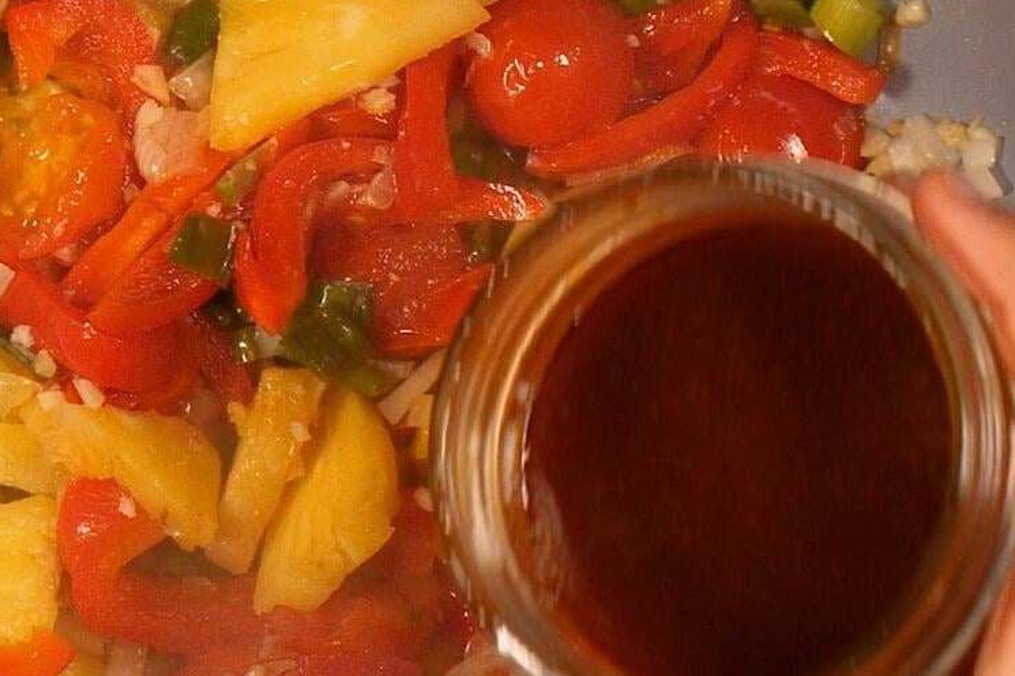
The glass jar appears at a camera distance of 42.8 cm.
